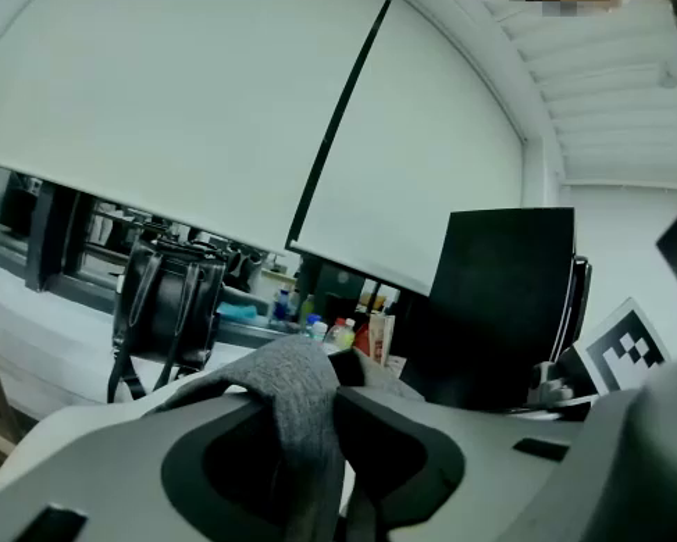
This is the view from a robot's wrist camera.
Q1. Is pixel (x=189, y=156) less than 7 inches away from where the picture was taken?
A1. No

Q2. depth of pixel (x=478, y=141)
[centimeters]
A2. 108.2 centimeters

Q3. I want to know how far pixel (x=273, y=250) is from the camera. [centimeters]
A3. 59.9 centimeters

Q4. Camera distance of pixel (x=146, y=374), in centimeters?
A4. 33.5 centimeters

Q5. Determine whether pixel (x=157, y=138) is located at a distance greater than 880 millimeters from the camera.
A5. No

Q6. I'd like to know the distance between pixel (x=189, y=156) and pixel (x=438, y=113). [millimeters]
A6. 1114 millimeters

